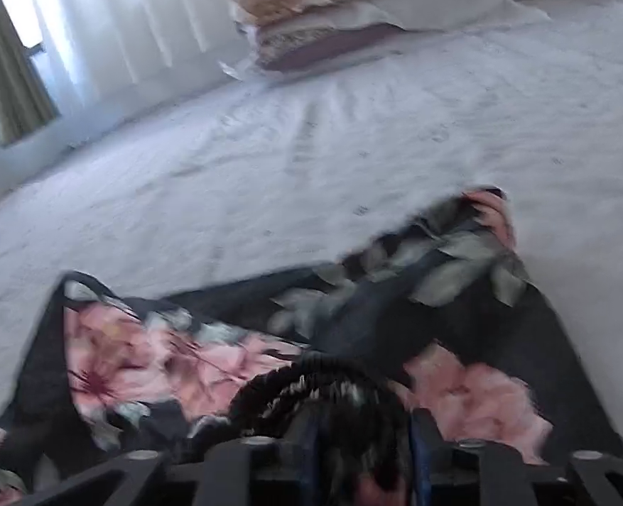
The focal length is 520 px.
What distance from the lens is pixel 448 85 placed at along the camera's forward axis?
0.736 m

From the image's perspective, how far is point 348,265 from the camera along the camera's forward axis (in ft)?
1.007

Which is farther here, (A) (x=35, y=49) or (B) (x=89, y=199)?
(A) (x=35, y=49)

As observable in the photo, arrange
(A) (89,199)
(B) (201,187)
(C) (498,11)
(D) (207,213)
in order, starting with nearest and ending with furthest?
(D) (207,213)
(B) (201,187)
(A) (89,199)
(C) (498,11)

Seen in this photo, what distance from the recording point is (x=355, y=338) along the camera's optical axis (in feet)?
0.798

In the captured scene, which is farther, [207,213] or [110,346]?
[207,213]

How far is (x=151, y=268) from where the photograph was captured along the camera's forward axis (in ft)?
1.579

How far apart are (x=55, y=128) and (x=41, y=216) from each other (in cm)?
100.0

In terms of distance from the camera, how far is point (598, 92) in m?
0.530

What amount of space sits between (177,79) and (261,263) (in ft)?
4.979

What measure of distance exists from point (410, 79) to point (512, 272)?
2.257ft

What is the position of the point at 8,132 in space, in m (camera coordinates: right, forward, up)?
(-1.059, 1.602, 0.427)

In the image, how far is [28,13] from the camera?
158.4 cm

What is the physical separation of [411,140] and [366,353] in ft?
1.220

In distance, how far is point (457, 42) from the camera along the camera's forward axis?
42.04 inches

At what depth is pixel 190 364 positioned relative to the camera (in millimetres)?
235

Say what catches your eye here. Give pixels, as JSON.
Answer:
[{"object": "gathered elastic waistband", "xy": [304, 387]}]

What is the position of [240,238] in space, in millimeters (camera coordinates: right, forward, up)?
(-63, 468, 13)
